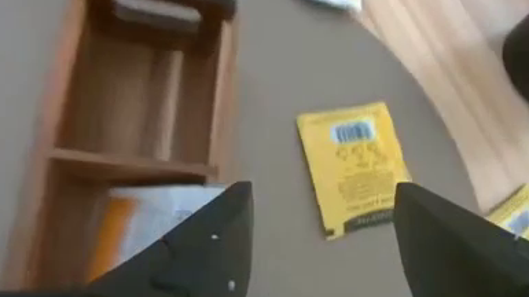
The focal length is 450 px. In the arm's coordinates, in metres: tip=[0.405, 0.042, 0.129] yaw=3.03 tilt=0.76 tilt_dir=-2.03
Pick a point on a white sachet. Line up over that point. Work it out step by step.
White sachet: pixel (161, 217)
Where the gripper would land: (227, 245)
Error right in the picture: about -0.036 m
Error up in the picture: about 0.006 m
Picture right, in the arm's axes = (cos(yaw), sin(yaw)) = (cos(3.03), sin(3.03)) = (-0.994, 0.111)
Picture up, in the arm's axes = (-sin(yaw), cos(yaw)) = (-0.111, -0.994)
Move = error right * picture right + error up * picture up = -0.036 * (-0.994, 0.111) + 0.006 * (-0.111, -0.994) = (0.035, -0.010) m
Goal = tip + move = (0.405, 0.042) + (0.035, -0.010) = (0.440, 0.032) m
Distance to move = sqrt(0.035^2 + (-0.010)^2) = 0.036 m
Lined up to begin with (within 0.02 m)? 0.036 >= 0.02, so no
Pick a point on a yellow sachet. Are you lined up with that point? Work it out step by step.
Yellow sachet: pixel (353, 167)
Where the gripper would land: (227, 245)
Error right in the picture: about 0.074 m
Error up in the picture: about 0.048 m
Picture right, in the arm's axes = (cos(yaw), sin(yaw)) = (cos(3.03), sin(3.03)) = (-0.994, 0.111)
Picture up, in the arm's axes = (-sin(yaw), cos(yaw)) = (-0.111, -0.994)
Move = error right * picture right + error up * picture up = 0.074 * (-0.994, 0.111) + 0.048 * (-0.111, -0.994) = (-0.079, -0.039) m
Goal = tip + move = (0.405, 0.042) + (-0.079, -0.039) = (0.326, 0.003) m
Distance to move = sqrt((-0.079)^2 + (-0.039)^2) = 0.088 m
Lined up (within 0.02 m)? 0.088 >= 0.02, so no
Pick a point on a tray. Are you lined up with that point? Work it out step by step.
Tray: pixel (127, 123)
Where the gripper would land: (227, 245)
Error right in the picture: about -0.056 m
Error up in the picture: about 0.059 m
Picture right, in the arm's axes = (cos(yaw), sin(yaw)) = (cos(3.03), sin(3.03)) = (-0.994, 0.111)
Picture up, in the arm's axes = (-sin(yaw), cos(yaw)) = (-0.111, -0.994)
Move = error right * picture right + error up * picture up = -0.056 * (-0.994, 0.111) + 0.059 * (-0.111, -0.994) = (0.049, -0.065) m
Goal = tip + move = (0.405, 0.042) + (0.049, -0.065) = (0.454, -0.023) m
Distance to move = sqrt(0.049^2 + (-0.065)^2) = 0.081 m
Lined up (within 0.02 m)? 0.081 >= 0.02, so no
